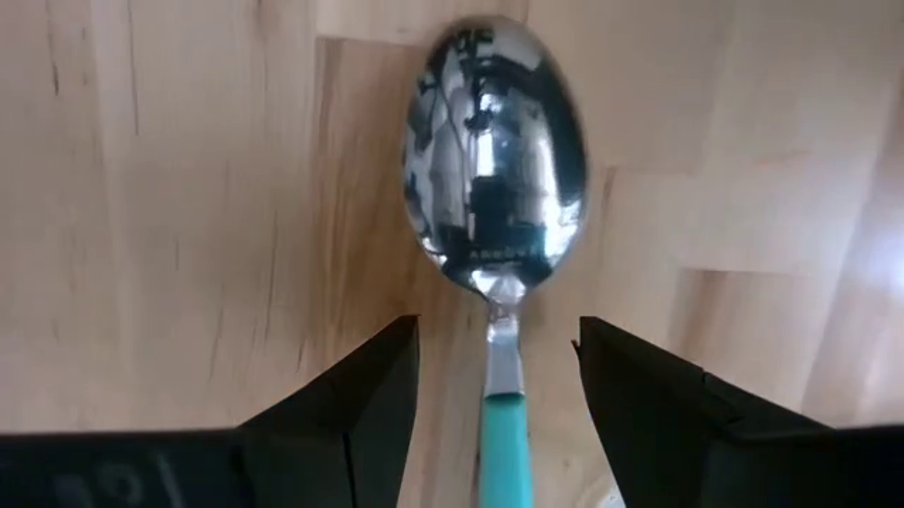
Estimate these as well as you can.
Input: What planar nudge makes the fingers point straight at the teal handle at pixel [504, 449]?
A: left by 1 millimeter and down by 21 millimeters
B: left by 1 millimeter and up by 21 millimeters
Output: A: left by 1 millimeter and down by 21 millimeters
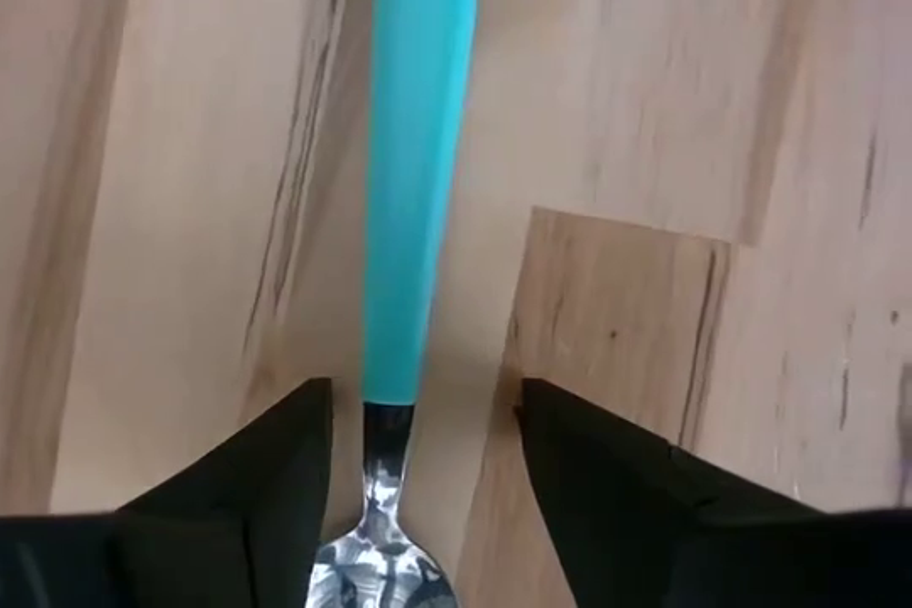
Input: What planar nudge makes the fingers point straight at the teal-handled spoon at pixel [412, 201]?
A: left by 5 millimeters and down by 39 millimeters
B: left by 5 millimeters and up by 39 millimeters
Output: B: left by 5 millimeters and up by 39 millimeters
